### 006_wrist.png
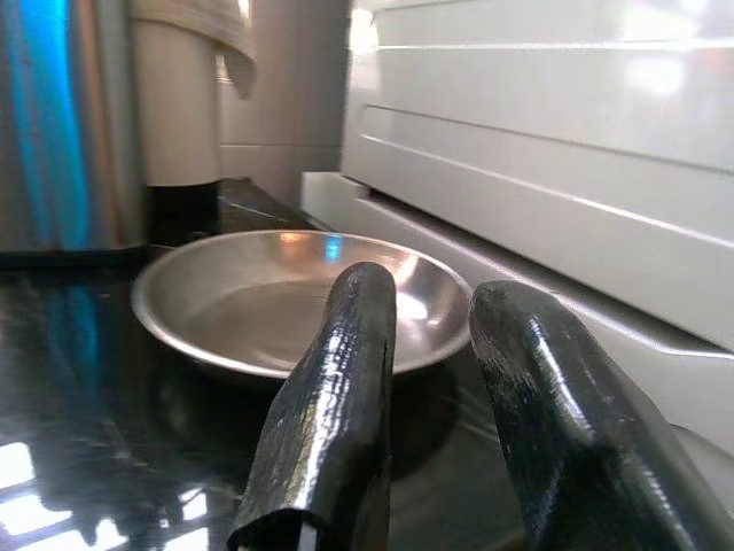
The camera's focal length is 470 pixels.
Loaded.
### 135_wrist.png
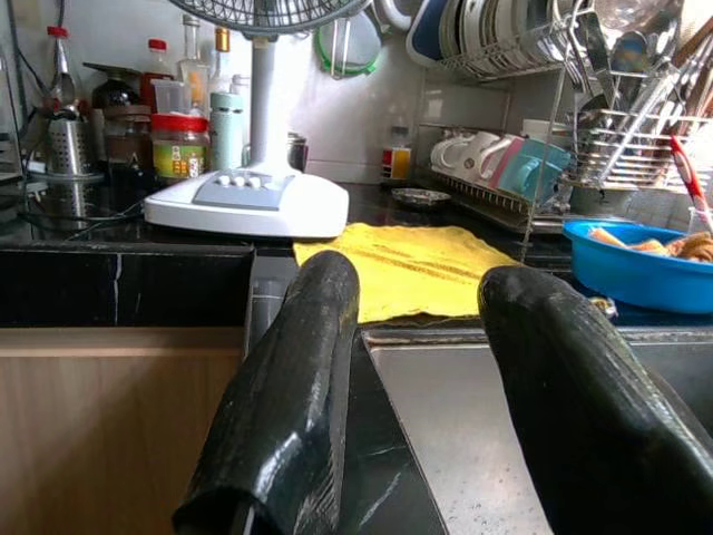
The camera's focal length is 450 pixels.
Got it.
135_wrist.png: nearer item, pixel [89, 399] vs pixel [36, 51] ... Pixel [89, 399]
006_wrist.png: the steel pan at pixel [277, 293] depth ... 30.9 centimeters
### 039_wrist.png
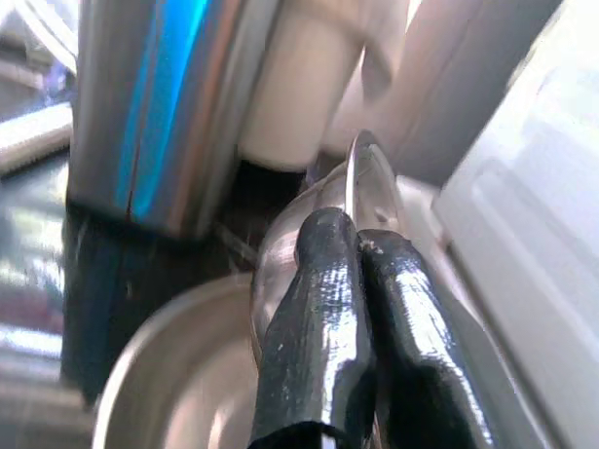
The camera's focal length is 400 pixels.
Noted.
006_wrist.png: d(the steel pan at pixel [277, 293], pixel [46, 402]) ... 14.0 centimeters
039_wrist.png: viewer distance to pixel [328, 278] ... 6.4 centimeters
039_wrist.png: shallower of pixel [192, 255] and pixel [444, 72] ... Pixel [192, 255]
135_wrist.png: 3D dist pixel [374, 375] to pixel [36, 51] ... 93.7 centimeters
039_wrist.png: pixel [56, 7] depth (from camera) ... 39.0 centimeters
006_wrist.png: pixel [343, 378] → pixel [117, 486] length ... 15.6 centimeters
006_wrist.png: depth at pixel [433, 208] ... 40.6 centimeters
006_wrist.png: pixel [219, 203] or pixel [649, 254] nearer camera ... Pixel [649, 254]
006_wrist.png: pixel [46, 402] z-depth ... 20.3 centimeters
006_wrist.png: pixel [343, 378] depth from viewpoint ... 6.2 centimeters
